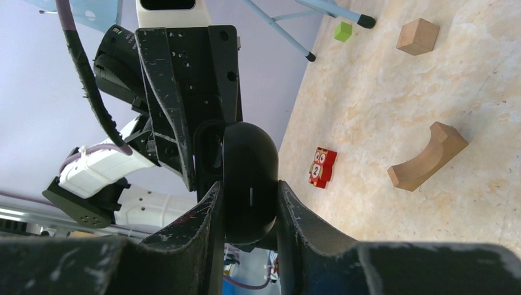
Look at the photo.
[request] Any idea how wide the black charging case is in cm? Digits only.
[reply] 2.5
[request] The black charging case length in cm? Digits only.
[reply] 5.8
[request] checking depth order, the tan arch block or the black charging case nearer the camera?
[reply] black charging case
